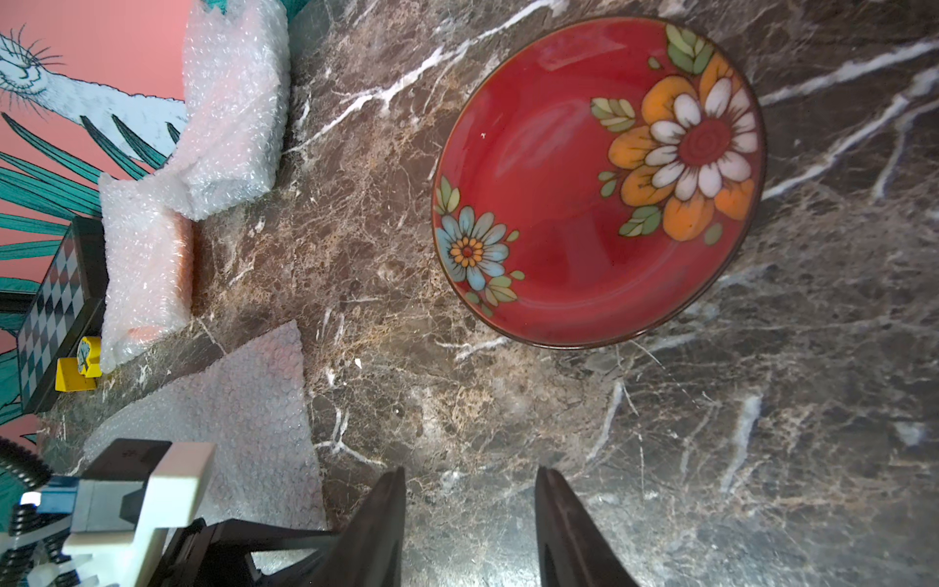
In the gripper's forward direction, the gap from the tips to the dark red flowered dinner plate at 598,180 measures one hundred twenty-four millimetres.
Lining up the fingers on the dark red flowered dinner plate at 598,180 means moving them seventy-one millimetres right and sixty-three millimetres up.
